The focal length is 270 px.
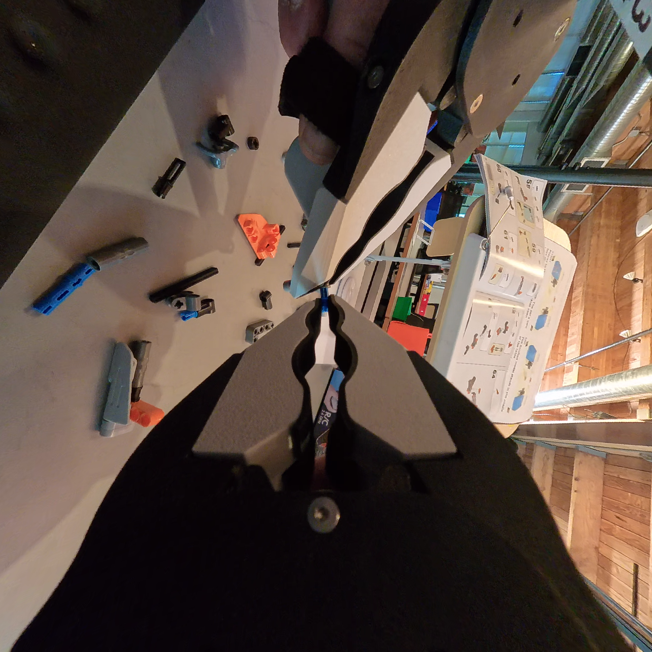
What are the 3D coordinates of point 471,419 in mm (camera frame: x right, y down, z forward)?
(38, 25, 72)

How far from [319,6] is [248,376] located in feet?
0.507

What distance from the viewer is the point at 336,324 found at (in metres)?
0.118

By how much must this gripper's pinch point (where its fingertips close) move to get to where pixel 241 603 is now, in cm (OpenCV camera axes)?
(-1.3, 5.5, -11.3)

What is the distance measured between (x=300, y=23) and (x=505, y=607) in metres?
0.197

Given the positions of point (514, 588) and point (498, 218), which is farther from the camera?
point (498, 218)

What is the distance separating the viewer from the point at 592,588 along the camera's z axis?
273.6 cm

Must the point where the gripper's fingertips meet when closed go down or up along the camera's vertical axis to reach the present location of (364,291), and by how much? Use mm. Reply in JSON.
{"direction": "up", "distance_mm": 59}

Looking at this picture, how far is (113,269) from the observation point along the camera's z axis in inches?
4.91

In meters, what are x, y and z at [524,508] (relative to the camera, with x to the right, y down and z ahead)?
(0.039, 0.036, 0.054)

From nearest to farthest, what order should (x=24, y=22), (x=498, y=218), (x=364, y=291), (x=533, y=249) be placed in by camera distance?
1. (x=24, y=22)
2. (x=498, y=218)
3. (x=533, y=249)
4. (x=364, y=291)

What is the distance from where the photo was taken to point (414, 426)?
0.229 feet

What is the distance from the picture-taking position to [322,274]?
13.9 cm

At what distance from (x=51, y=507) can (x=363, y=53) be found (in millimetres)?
224

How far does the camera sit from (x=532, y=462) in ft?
15.784

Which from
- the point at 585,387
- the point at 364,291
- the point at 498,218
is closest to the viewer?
the point at 498,218

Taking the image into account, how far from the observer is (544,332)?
43.6cm

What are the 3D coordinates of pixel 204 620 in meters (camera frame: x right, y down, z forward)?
(-0.017, 0.041, 0.038)

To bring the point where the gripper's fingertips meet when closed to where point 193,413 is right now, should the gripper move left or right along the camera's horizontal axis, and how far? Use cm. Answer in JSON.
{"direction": "left", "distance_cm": 3.6}

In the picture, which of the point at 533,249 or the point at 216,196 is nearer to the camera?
the point at 216,196

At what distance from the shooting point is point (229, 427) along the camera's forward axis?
0.226 ft

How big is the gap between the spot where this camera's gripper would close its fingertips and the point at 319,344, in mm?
242

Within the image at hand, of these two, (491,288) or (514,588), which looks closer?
(514,588)

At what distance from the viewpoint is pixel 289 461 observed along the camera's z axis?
0.072 m

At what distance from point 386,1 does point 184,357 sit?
186mm

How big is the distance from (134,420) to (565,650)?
0.538 feet

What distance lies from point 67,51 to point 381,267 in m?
0.640
